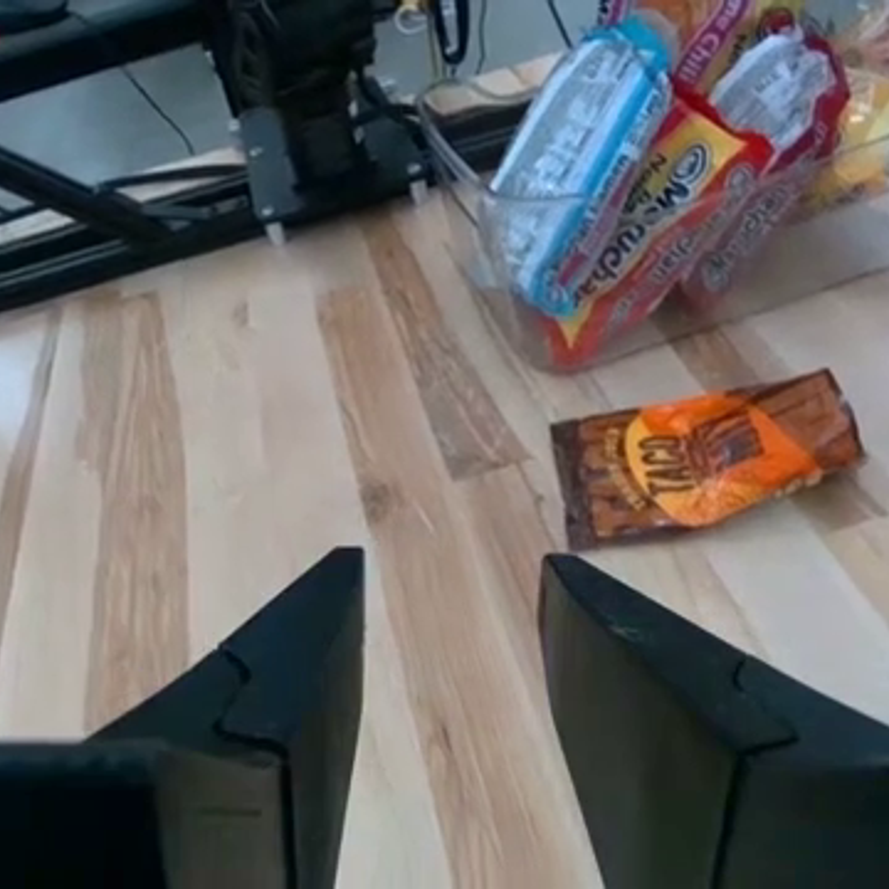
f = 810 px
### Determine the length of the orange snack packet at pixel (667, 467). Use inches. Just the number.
5

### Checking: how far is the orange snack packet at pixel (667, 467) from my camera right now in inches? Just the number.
14

